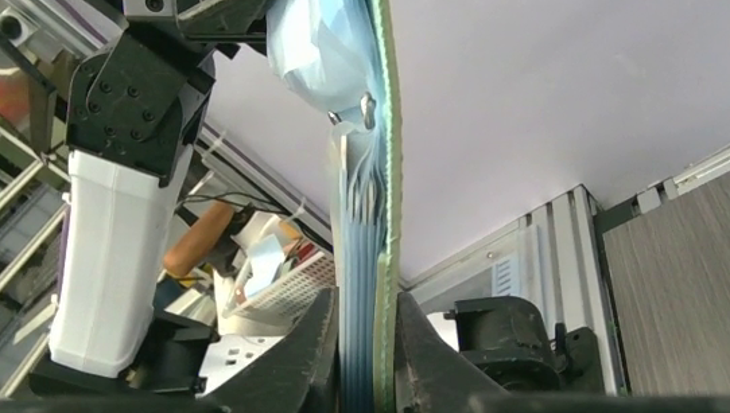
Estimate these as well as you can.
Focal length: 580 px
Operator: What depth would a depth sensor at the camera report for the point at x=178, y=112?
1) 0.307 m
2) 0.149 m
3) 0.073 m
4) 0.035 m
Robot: 1
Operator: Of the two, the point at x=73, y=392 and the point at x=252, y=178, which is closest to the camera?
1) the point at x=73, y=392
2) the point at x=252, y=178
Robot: 1
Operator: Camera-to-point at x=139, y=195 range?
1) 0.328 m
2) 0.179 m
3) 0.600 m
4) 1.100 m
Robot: 1
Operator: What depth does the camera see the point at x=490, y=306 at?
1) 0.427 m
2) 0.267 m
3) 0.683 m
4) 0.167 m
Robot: 1
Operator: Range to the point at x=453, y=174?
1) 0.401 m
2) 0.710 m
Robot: 2
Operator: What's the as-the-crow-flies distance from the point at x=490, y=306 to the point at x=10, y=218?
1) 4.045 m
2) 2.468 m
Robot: 1
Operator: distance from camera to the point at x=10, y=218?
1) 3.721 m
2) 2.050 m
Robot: 1
